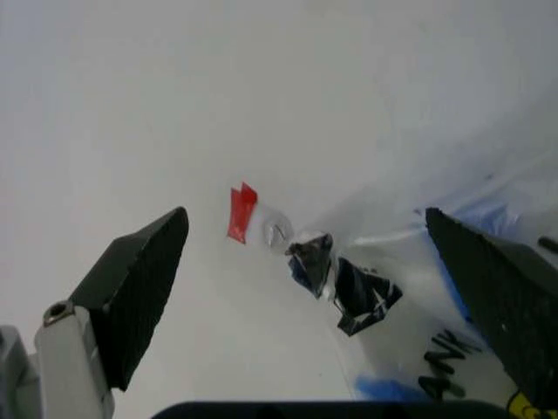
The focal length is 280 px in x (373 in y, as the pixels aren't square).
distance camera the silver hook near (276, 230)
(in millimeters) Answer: 327
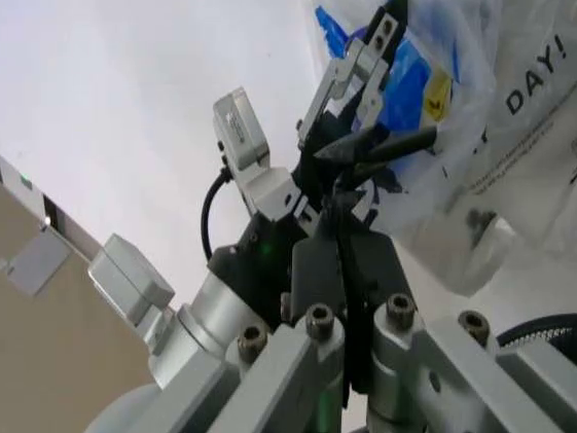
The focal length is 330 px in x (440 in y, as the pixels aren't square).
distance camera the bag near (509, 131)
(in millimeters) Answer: 329
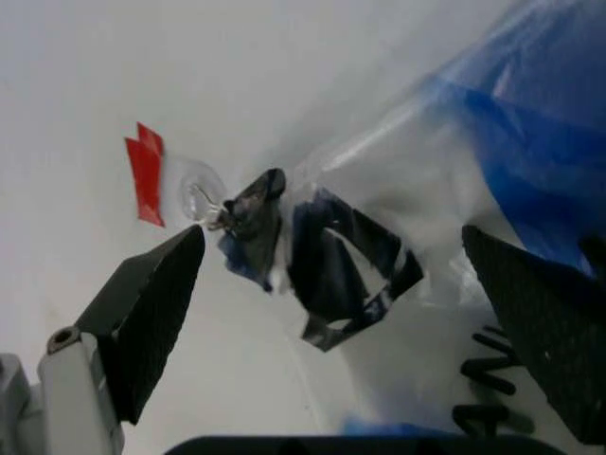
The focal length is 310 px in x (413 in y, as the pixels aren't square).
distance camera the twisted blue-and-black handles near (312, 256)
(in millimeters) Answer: 151
